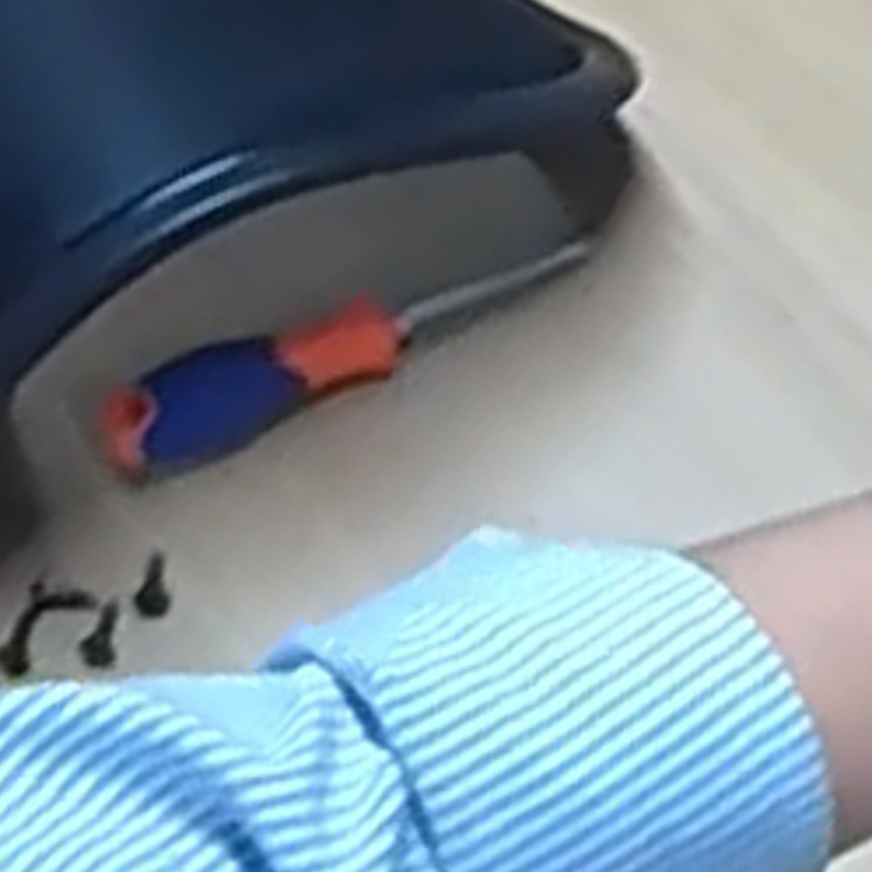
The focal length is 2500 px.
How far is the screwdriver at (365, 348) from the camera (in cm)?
90.2
